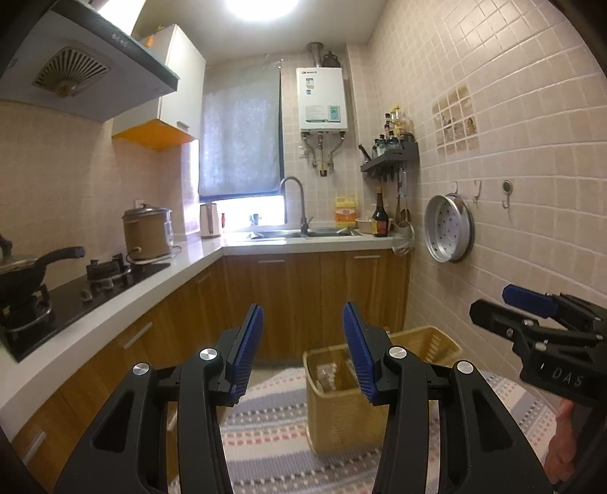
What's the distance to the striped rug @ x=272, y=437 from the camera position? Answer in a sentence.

The z-distance from the camera to the striped rug @ x=272, y=437 is 0.25 m.

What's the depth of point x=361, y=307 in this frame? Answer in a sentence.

From where the picture was taken, point x=361, y=307 is about 1.28 m away.

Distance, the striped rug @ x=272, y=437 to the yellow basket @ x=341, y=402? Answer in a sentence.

The yellow basket @ x=341, y=402 lies at a distance from the striped rug @ x=272, y=437 of about 0.16 m.

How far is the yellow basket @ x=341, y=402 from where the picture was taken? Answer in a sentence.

The photo places the yellow basket @ x=341, y=402 at a depth of 0.19 m.

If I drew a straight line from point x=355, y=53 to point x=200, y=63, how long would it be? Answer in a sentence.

In the real scene, point x=355, y=53 and point x=200, y=63 are separated by 1.17 m, point to point.

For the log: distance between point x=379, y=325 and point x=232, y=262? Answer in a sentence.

The vector from point x=379, y=325 to point x=232, y=262 has a length of 0.92 m.

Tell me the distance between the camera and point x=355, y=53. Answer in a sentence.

The distance between the lens and point x=355, y=53 is 1.30 m.

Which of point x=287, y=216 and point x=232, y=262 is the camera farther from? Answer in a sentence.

In this photo, of point x=287, y=216 and point x=232, y=262, the more distant one is point x=287, y=216.

